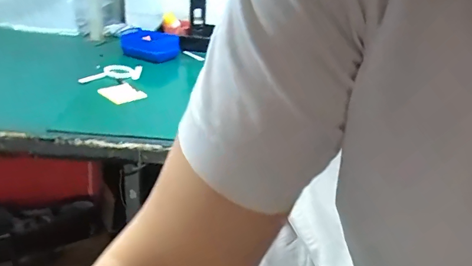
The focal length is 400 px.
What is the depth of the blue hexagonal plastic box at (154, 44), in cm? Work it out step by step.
Opposite edges: (120, 43), (180, 50)
True size ~ 22.0 cm
Apparent size = sqrt((180 - 120)**2 + (50 - 43)**2) = 60 px
Depth = focal length * true size / apparent size = 400 * 22.0 / 60 = 146.7 cm
